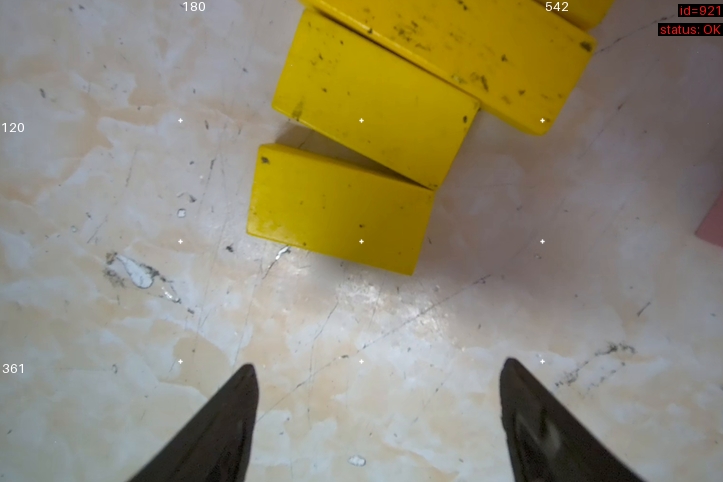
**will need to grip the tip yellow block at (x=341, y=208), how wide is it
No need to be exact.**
0.03 m

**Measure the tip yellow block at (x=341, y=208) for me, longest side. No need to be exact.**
0.06 m

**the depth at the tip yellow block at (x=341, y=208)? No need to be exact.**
0.11 m

